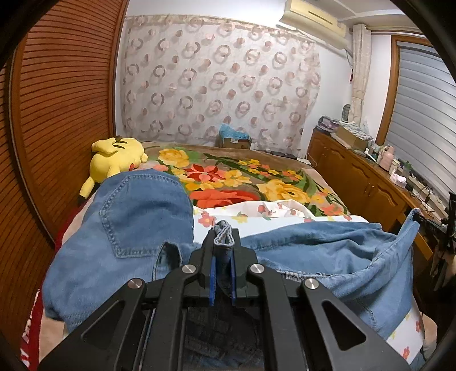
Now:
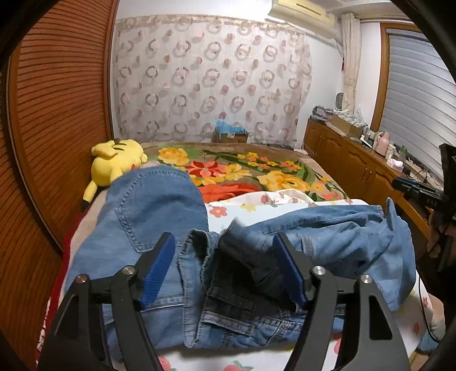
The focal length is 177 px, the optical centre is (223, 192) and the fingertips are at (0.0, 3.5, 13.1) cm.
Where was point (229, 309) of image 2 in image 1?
[201, 331]
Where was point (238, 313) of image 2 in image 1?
[211, 335]
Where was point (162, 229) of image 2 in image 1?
[145, 235]
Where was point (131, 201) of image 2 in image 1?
[116, 204]
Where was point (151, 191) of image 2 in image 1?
[138, 195]
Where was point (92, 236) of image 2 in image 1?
[76, 236]
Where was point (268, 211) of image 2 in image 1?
[259, 223]
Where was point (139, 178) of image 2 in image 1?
[126, 181]
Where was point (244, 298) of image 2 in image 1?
[220, 318]
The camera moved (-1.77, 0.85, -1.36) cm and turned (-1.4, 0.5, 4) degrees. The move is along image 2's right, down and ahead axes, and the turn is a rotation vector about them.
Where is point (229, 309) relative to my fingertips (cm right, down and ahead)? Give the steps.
Match in image 1: (201, 331)
Lens distortion: too large to triangulate
Estimated depth ~ 14.1 cm
Right of the camera ~ 0.6 cm
Down from the camera ~ 11.1 cm
Offset = (right, down, depth) - fingertips = (0.6, 11.1, 14.1) - (0.0, 3.5, 13.1) = (0.6, 7.6, 1.0) cm
Between the fingers? no
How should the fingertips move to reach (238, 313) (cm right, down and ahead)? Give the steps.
Match in image 1: (211, 335)
Lens distortion: too large to triangulate
Estimated depth ~ 13.9 cm
Right of the camera ~ 1.5 cm
Down from the camera ~ 11.5 cm
Offset = (right, down, depth) - fingertips = (1.5, 11.5, 13.9) - (0.0, 3.5, 13.1) = (1.5, 8.0, 0.8) cm
Between the fingers? no
